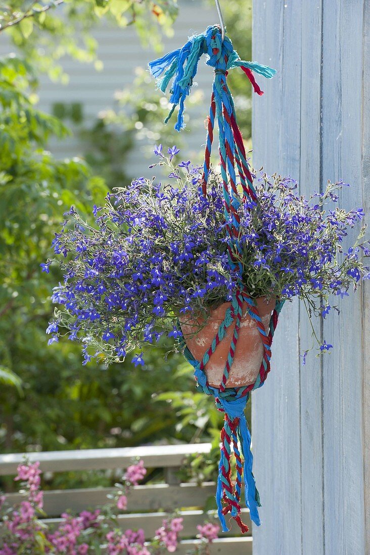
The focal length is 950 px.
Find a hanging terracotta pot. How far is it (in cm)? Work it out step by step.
Location: (221, 352)
Edges: (193, 354), (268, 330)
Size in the image = √((268 - 193)² + (354 - 330)²) = 79 px
Actual size ≈ 12.7 cm
Depth = focal length × actual size / size in the image = 950 × 12.7 / 79 = 152.7 cm
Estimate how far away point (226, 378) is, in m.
1.530
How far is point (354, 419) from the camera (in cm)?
160.3
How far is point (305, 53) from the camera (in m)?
1.798
